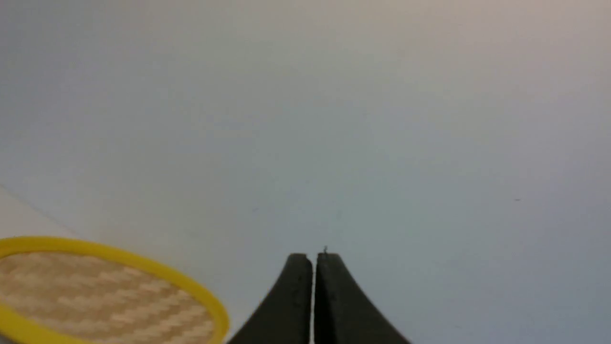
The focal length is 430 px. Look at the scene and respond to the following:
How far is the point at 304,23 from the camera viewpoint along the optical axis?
0.538 metres

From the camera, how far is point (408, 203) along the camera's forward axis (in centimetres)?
61.1

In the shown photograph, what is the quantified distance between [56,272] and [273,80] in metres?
0.341

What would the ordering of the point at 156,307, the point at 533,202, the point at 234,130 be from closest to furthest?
the point at 156,307, the point at 234,130, the point at 533,202

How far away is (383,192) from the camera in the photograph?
1.982 feet

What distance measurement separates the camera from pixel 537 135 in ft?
1.943

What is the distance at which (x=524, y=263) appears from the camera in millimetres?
647

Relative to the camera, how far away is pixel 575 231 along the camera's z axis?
637 millimetres

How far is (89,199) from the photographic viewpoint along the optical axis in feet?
1.891

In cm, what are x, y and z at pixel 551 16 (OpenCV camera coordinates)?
(30.7, -20.3, 54.4)

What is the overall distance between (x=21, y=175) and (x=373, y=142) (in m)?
0.465

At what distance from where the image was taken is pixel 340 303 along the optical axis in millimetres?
87

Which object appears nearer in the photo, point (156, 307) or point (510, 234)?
point (156, 307)

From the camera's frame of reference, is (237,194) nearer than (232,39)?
No

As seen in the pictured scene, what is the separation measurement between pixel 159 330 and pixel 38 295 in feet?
0.408

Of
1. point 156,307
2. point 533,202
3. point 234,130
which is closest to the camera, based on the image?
point 156,307

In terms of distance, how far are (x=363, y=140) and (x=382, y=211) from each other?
107 millimetres

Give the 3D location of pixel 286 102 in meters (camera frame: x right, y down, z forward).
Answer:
(-0.028, -0.099, 0.563)

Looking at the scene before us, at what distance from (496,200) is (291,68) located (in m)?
0.343

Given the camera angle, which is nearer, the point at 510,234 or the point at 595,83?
the point at 595,83

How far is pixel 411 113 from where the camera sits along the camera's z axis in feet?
1.889

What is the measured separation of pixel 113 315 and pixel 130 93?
0.876ft

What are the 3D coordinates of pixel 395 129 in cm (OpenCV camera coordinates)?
(11.9, -6.5, 58.1)
